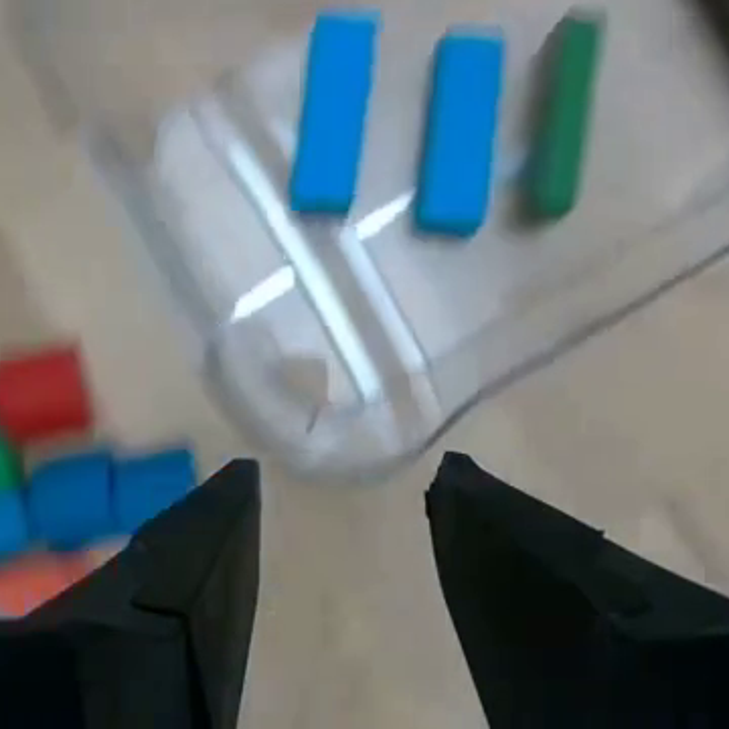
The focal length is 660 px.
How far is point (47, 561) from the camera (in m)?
0.243
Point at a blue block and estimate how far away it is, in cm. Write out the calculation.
Pixel: (345, 33)
Opposite edges: (303, 107), (363, 116)
Apparent size = √((363 - 303)² + (116 - 107)²) = 61 px
True size ≈ 2.3 cm
Distance from the camera = focal length × true size / apparent size = 660 × 2.3 / 61 = 24.9 cm
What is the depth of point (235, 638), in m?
0.088
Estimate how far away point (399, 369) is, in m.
0.270
